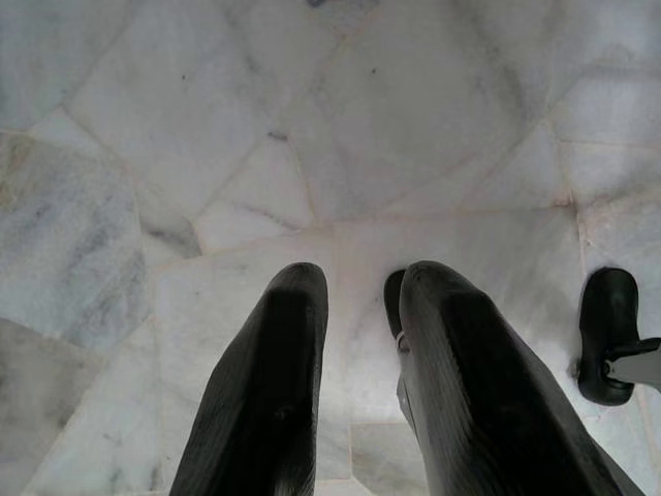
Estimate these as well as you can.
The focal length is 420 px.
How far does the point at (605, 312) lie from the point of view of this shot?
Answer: about 58.9 cm
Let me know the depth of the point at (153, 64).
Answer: about 70.5 cm
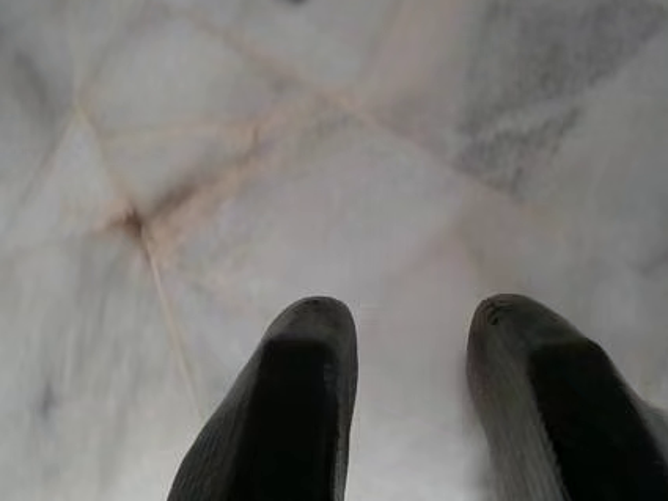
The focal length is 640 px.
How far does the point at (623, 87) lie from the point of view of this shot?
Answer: about 63.9 cm
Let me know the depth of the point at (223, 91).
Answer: about 69.8 cm
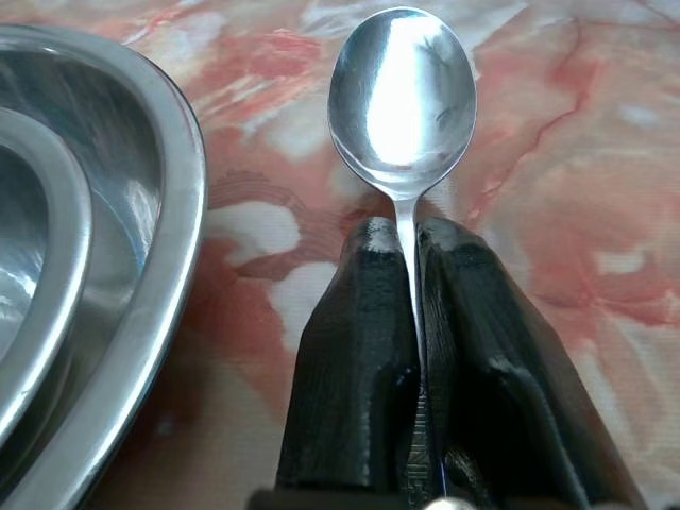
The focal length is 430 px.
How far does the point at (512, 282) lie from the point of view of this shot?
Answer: about 7.3 cm
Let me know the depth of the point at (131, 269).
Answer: about 11.5 cm
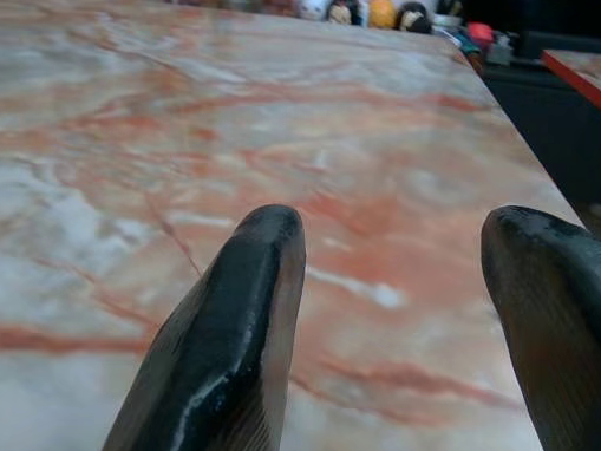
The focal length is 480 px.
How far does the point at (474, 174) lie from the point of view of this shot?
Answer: about 34.2 cm
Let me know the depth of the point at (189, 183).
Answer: about 29.5 cm
